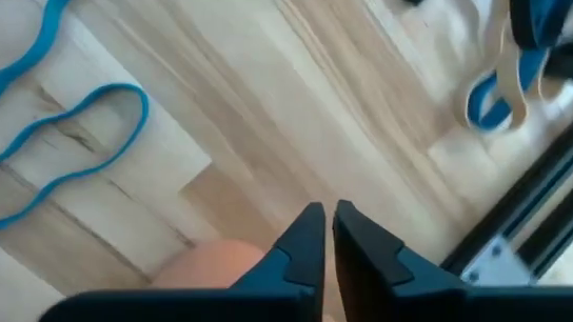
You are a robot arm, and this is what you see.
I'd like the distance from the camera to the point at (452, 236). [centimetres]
30 centimetres.
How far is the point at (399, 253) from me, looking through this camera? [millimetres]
Roughly 70 millimetres.
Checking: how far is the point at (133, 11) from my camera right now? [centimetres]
The camera is 22 centimetres from the point at (133, 11).
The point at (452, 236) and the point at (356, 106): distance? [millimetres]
Looks like 149 millimetres.
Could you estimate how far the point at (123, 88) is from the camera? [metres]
Maybe 0.22 metres.
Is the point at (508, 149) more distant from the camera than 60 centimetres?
no
